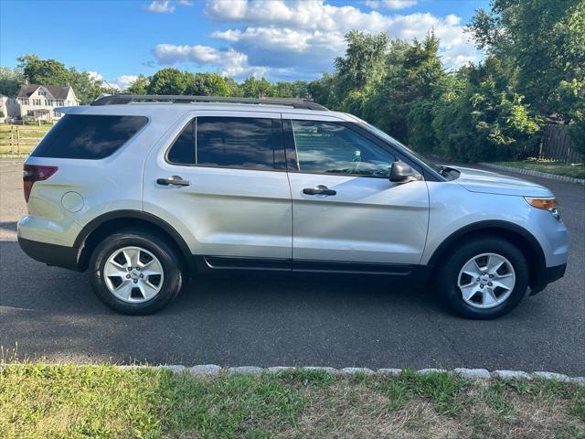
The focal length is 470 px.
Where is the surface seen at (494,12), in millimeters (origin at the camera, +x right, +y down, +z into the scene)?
(14257, -14645, 32938)

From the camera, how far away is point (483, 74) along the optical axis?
27766 mm

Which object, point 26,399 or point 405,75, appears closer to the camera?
point 26,399

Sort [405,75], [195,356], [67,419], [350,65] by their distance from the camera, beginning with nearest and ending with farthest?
[67,419] → [195,356] → [405,75] → [350,65]

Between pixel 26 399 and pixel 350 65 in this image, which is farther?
pixel 350 65

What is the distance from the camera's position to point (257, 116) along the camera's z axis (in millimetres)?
4383

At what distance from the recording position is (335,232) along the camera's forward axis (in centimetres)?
425

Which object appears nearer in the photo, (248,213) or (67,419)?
(67,419)

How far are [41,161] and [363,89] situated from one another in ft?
203

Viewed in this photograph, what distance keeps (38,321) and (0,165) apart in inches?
686

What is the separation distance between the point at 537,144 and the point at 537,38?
7.12m

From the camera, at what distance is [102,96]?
4.75 m

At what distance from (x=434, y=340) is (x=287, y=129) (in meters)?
2.29

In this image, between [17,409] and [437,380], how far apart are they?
2.60 m

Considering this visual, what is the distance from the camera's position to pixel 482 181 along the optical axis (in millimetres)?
4477

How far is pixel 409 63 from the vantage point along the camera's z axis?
3278cm

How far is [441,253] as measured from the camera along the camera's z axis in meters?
4.32

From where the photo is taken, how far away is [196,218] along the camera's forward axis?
422 centimetres

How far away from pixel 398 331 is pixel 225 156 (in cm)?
222

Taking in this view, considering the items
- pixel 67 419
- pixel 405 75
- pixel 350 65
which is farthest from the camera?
pixel 350 65

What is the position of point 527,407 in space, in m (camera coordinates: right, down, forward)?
(1.46, 1.17, 2.89)

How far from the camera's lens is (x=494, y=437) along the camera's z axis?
8.67 ft

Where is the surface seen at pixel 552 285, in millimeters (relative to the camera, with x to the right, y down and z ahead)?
(3052, 778, 5465)
